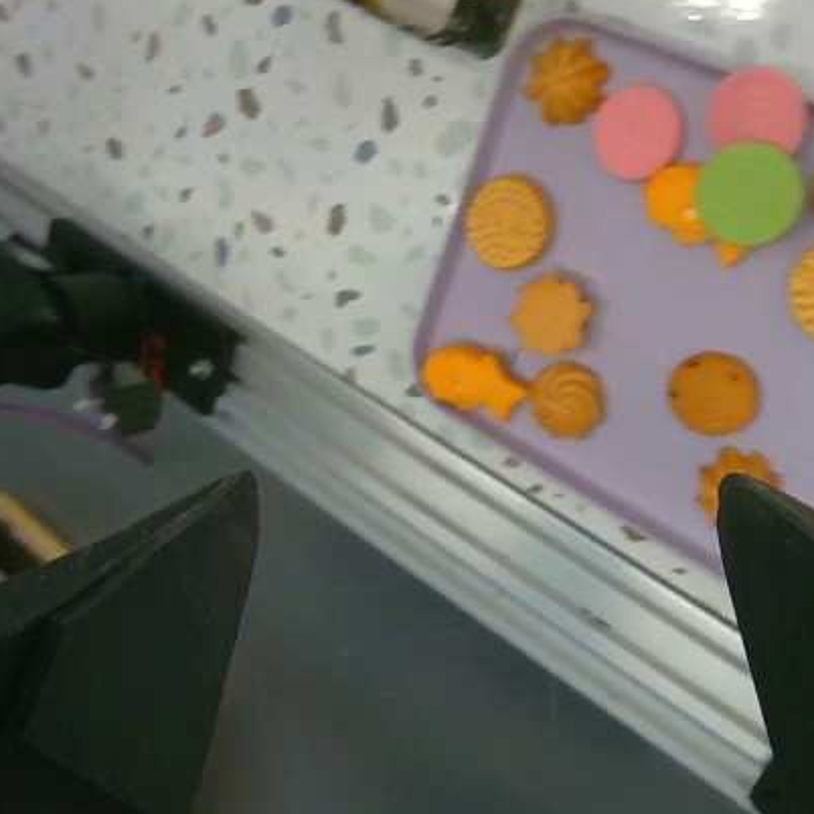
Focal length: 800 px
To align with the gripper, the pink round located at (x=642, y=118) must be shifted in the image frame to the left.
Decreasing the gripper's distance from the green round located at (x=750, y=199) requires a lateral move to the right.
